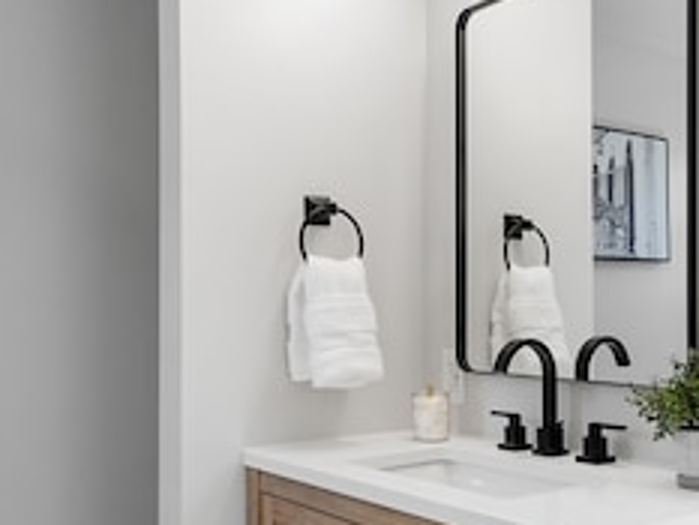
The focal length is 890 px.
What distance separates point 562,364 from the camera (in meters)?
1.79

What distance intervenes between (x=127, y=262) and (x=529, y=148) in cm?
113

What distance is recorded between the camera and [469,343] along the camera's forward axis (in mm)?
2025

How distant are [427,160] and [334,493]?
913mm

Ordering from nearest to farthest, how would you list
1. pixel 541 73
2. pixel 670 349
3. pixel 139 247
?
pixel 670 349, pixel 541 73, pixel 139 247

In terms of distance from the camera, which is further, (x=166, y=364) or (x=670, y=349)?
(x=166, y=364)

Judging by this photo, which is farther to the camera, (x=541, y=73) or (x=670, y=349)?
(x=541, y=73)

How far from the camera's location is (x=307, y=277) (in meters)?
1.93

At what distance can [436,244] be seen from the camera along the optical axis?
7.07 ft

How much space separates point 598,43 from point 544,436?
2.59ft

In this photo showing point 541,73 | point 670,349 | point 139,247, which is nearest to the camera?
point 670,349

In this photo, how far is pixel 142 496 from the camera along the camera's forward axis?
2.40 m

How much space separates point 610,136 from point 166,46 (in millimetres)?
937

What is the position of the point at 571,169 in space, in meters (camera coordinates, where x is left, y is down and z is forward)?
(-0.46, -0.19, 1.79)

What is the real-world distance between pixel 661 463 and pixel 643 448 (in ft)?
0.17

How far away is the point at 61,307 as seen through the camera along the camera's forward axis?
90.7 inches

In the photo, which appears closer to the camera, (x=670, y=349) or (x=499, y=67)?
(x=670, y=349)

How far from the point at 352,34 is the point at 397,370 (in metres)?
0.80

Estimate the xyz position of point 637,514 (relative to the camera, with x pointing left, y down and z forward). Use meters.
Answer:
(-0.42, 0.36, 1.23)

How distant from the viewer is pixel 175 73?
1.87 meters

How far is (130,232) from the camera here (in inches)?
95.0

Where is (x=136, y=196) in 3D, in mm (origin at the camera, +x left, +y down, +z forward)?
(557, -173, 2429)

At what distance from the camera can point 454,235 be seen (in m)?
2.09
